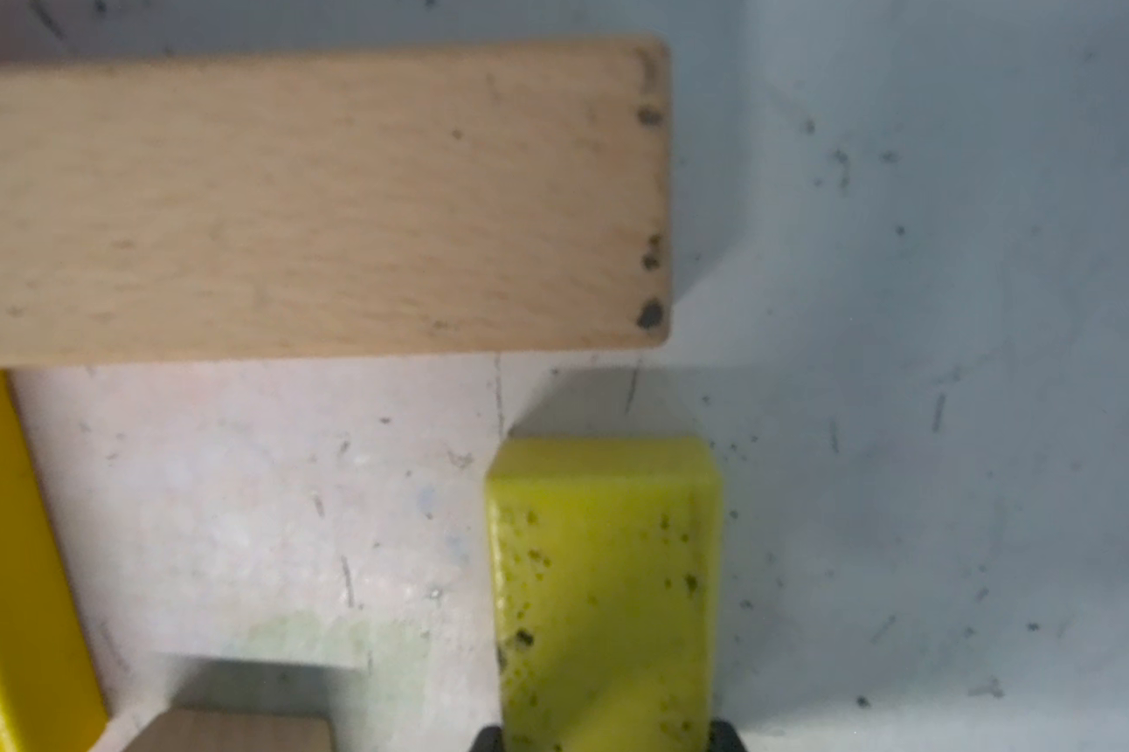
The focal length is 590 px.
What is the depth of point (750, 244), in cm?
7.7
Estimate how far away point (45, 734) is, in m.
0.090
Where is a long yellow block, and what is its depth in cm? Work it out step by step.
Location: (604, 512)
Endpoints: (501, 678), (710, 678)
Size in pixels = 710 - 501 = 209 px
Actual size: about 2.8 cm
Depth = focal length * actual size / size in pixels = 590 * 2.8 / 209 = 7.9 cm
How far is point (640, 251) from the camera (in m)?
0.063
